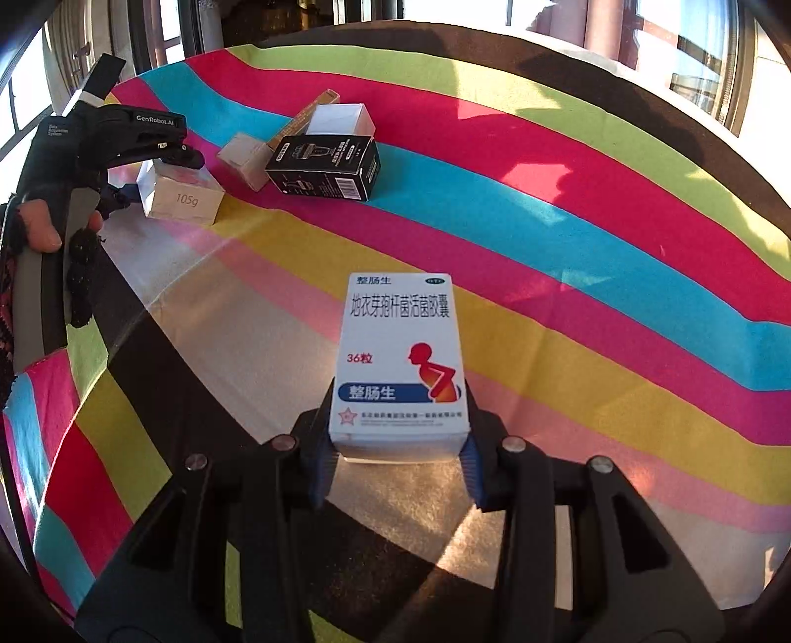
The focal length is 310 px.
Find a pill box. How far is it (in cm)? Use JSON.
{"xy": [401, 361], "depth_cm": 9.7}
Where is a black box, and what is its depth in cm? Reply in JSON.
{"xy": [324, 166], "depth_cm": 20.1}
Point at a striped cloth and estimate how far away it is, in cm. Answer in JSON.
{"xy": [593, 257], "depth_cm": 18.2}
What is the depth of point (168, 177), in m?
0.16
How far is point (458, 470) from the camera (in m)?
0.11
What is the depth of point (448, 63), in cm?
21.1
